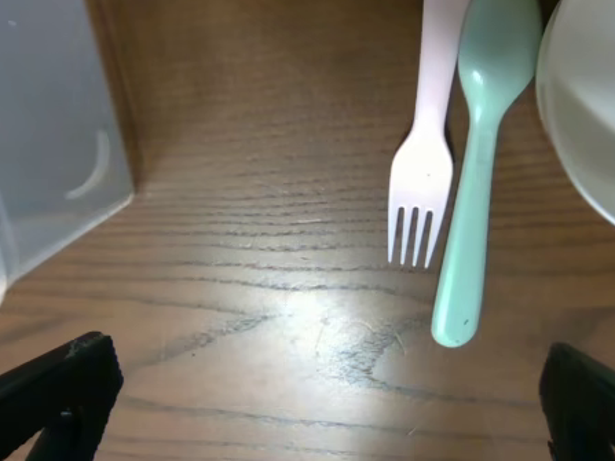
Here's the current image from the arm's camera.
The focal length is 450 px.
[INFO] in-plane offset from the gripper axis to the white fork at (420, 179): right 40 mm / up 6 mm
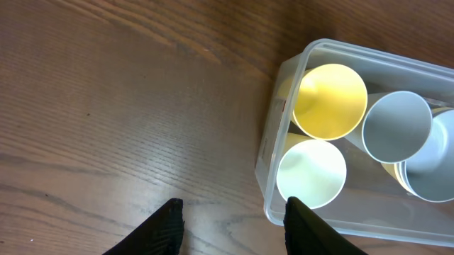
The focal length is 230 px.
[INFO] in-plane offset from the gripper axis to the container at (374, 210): right 229 mm / down 203 mm
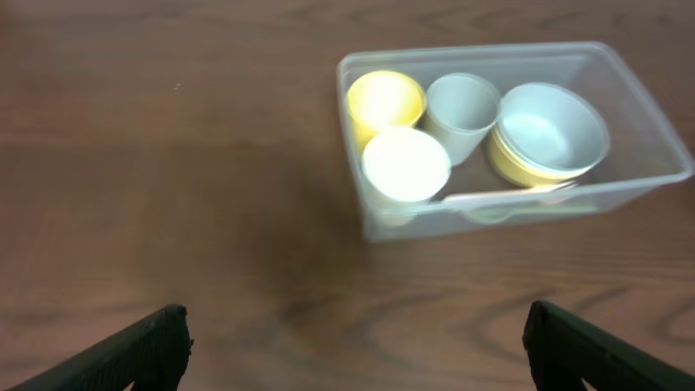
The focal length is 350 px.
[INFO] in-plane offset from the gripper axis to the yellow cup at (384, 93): right 37 mm / up 3 mm
